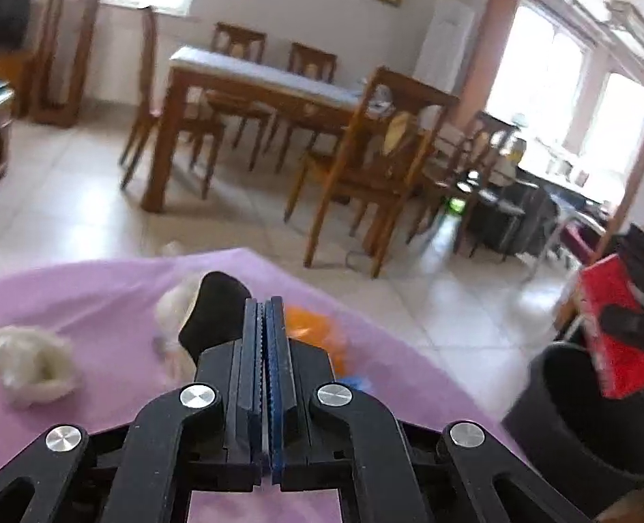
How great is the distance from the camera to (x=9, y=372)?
0.731 feet

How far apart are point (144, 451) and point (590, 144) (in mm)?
5377

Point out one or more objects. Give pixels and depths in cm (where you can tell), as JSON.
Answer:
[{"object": "white fluffy wad", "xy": [175, 303]}, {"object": "orange packet", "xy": [315, 324]}, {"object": "carton", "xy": [626, 369]}, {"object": "black bin", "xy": [581, 412], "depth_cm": 59.6}, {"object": "crumpled white tissue", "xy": [32, 365], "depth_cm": 23.5}]

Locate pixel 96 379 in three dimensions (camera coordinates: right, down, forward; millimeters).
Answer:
(-175, 100, 297)

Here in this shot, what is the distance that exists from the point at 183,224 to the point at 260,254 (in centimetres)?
42.8

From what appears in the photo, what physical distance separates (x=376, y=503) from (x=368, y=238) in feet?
8.221

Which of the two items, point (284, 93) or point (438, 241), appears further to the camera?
point (438, 241)

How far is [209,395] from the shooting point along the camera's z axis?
0.081m

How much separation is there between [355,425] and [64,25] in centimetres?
345.6

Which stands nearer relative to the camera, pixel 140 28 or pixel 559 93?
pixel 140 28

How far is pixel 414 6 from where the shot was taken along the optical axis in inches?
131.91

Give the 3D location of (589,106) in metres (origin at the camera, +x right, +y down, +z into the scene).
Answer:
(3.293, -1.696, 4.119)

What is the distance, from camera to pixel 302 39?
323.9cm

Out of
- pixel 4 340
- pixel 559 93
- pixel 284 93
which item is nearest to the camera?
pixel 4 340

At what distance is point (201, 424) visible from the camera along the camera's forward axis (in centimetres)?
7.6

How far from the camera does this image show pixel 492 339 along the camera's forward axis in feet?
6.957

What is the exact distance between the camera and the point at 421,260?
2716mm

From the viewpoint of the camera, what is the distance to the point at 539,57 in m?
3.855
